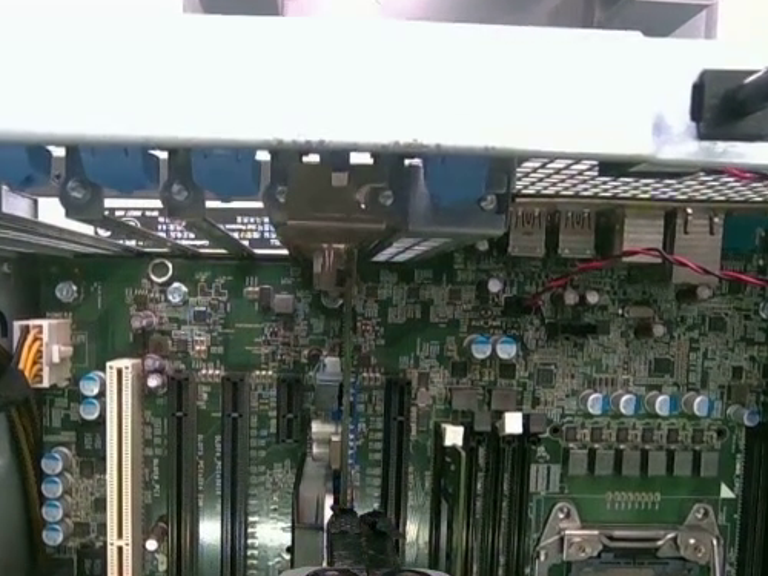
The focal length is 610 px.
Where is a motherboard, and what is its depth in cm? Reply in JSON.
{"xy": [549, 440], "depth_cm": 23.5}
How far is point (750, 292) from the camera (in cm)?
23.4
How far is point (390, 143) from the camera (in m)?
0.079
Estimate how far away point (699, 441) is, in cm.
23.5
